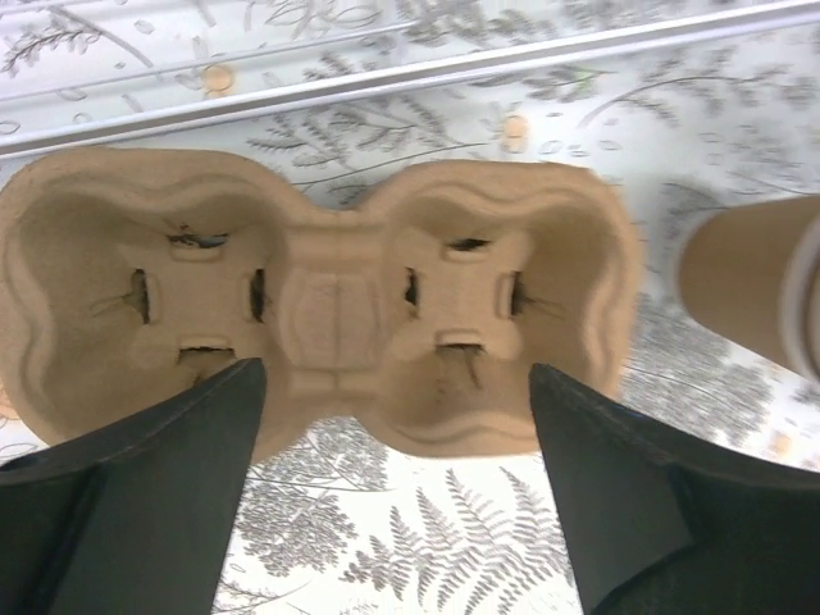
Does reaching the pulp cup carrier @ column 320, row 308 mean moving the hand left or right? Left.
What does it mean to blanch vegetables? Boil briefly, then cool in ice water.
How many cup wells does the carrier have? Two.
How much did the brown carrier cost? Can't tell from the photo.
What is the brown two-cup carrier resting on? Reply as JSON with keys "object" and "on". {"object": "brown two-cup carrier", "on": "white surface with a plant pattern"}
What's the forward offset of the pulp cup carrier @ column 320, row 308 from the fingertips along the tool axis? In millimetres, please. 23 millimetres.
